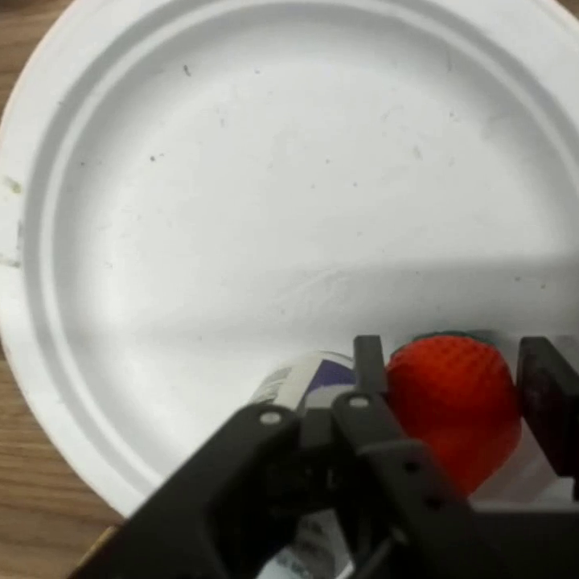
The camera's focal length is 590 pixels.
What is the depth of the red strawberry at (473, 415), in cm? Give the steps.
Real size ≈ 4.1 cm
Endpoints: (409, 342), (509, 456)
Apparent size = √((509 − 409)² + (456 − 342)²) = 152 px
Distance from the camera = focal length × real size ÷ apparent size = 590 × 4.1 ÷ 152 = 15.9 cm
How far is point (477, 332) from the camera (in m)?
0.19
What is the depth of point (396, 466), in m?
0.10
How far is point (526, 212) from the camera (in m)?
0.18
